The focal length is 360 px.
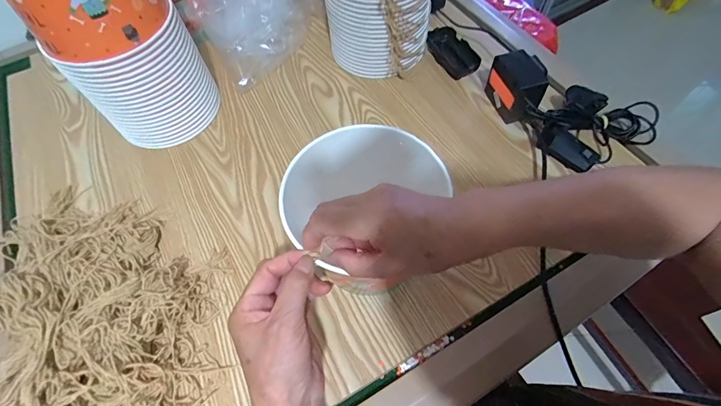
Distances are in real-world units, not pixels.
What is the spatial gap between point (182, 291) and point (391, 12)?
1.500 feet

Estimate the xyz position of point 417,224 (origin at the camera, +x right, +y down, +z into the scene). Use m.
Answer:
(0.041, 0.015, 0.254)

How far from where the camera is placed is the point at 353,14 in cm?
52.3

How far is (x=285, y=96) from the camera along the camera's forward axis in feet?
1.965

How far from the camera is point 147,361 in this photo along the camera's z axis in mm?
375

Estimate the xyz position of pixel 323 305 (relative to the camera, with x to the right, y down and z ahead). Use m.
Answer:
(-0.044, 0.122, 0.422)

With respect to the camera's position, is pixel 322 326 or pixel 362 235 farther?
pixel 322 326

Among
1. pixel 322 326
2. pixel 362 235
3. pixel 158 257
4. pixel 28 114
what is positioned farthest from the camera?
pixel 28 114

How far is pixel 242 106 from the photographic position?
590 mm

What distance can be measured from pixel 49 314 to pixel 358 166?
366 millimetres

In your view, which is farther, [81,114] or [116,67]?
[81,114]

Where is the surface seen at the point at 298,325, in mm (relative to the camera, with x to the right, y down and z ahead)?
(-46, 91, 262)

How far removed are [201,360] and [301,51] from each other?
0.524m

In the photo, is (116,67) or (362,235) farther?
(116,67)

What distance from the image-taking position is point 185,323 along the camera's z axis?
1.347 ft

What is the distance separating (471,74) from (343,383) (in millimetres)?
513

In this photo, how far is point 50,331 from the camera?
371 mm

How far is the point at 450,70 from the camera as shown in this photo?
61.3 cm

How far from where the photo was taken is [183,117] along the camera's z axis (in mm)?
534

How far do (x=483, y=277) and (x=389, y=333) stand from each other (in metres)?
0.134

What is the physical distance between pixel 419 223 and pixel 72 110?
649mm

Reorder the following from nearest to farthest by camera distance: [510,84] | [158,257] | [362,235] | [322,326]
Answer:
[362,235]
[322,326]
[158,257]
[510,84]

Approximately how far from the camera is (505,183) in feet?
1.637
